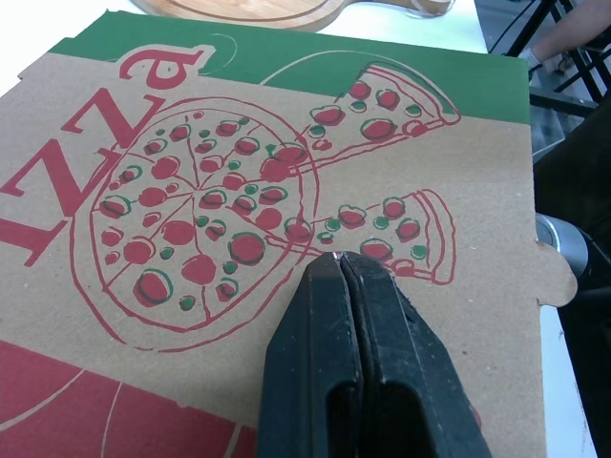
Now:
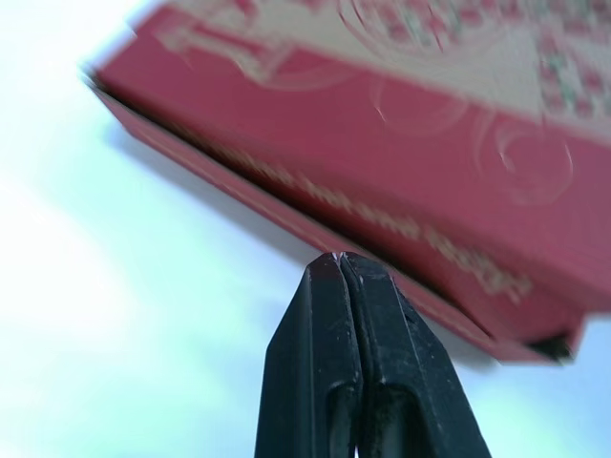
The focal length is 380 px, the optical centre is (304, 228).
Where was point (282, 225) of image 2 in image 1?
out of view
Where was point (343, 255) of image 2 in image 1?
on the gripper
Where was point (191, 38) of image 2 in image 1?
out of view
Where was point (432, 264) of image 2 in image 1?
out of view
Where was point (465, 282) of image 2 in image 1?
out of view
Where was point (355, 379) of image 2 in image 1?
on the gripper
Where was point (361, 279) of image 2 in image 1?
on the gripper
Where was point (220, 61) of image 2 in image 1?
out of view
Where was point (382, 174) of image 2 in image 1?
out of view
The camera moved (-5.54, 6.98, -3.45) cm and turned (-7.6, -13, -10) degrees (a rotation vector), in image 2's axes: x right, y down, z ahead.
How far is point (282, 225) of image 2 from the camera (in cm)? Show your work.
In image 1: out of view, so can't triangulate
Depth by eye ≈ 16.8 cm
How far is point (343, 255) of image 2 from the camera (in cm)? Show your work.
In image 1: it moves with the camera, so can't triangulate
Depth by eye ≈ 8.6 cm
